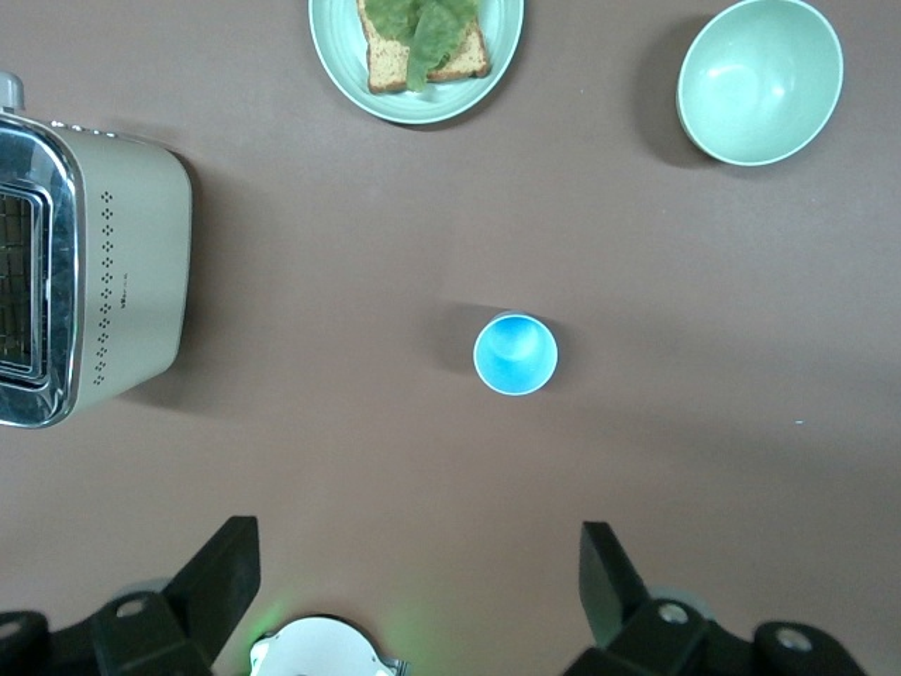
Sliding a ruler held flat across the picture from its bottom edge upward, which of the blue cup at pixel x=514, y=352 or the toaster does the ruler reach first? The blue cup
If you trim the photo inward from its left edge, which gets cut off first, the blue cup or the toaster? The toaster
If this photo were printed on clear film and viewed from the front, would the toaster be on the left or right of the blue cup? Left
